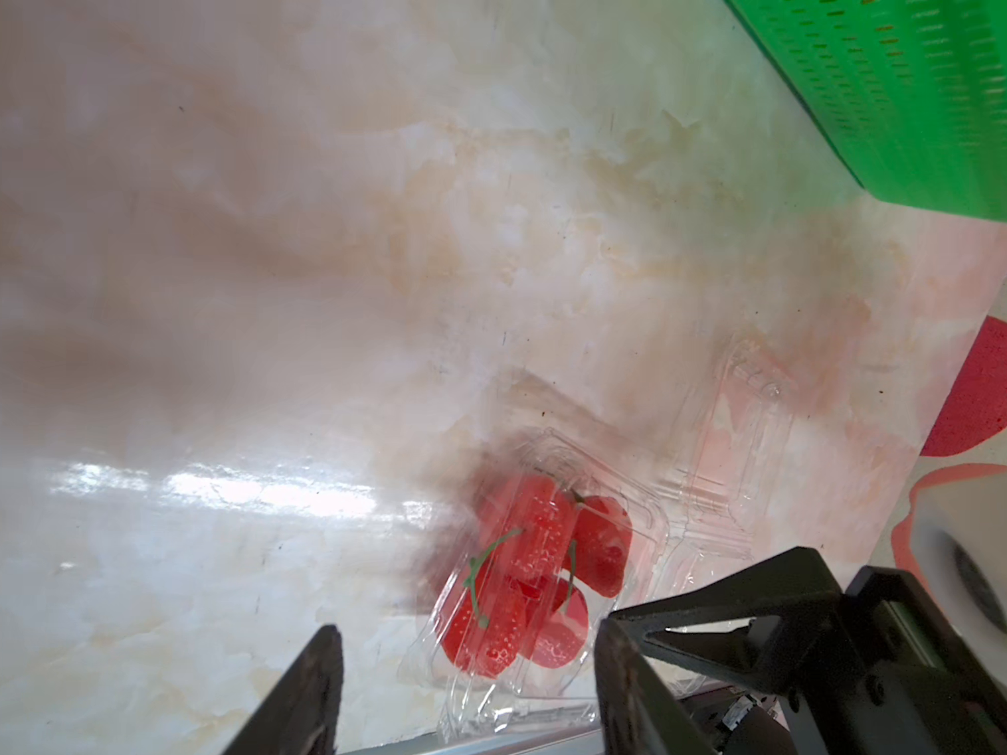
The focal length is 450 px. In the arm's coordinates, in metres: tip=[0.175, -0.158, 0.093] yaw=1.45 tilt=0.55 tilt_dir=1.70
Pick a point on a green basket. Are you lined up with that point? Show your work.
Green basket: pixel (954, 97)
Going straight down, the gripper lands at: (346, 471)
Gap right in the picture ≈ 0.235 m
Gap up in the picture ≈ 0.123 m
Picture right, in the arm's axes = (cos(yaw), sin(yaw)) = (cos(1.45), sin(1.45)) = (0.121, 0.993)
Picture up, in the arm's axes = (-sin(yaw), cos(yaw)) = (-0.993, 0.121)
Move = gap right × picture right + gap up × picture up = 0.235 × (0.121, 0.993) + 0.123 × (-0.993, 0.121) = (-0.094, 0.248) m
Goal = tip + move = (0.175, -0.158) + (-0.094, 0.248) = (0.081, 0.090) m
Length of the move = √((-0.094)² + 0.248²) = 0.265 m
Lined up (within 0.02 m)? 0.265 ≥ 0.02, so no
